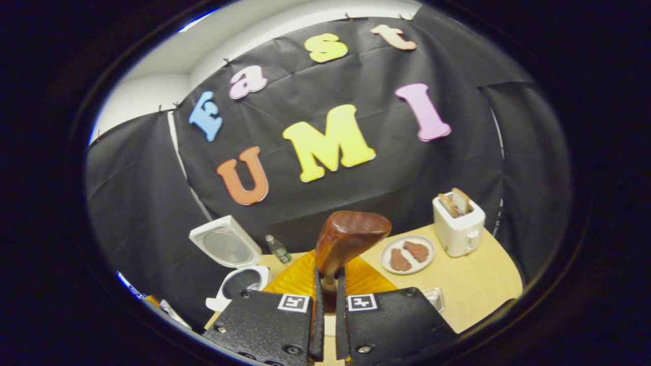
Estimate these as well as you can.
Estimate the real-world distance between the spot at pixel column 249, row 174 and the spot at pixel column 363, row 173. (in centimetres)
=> about 54.0 cm
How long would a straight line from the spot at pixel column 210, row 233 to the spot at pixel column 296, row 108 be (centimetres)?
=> about 66.4 cm
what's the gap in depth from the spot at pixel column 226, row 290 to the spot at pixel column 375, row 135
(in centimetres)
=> about 26.1 cm
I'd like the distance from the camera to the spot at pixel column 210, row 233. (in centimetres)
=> about 41.7 cm
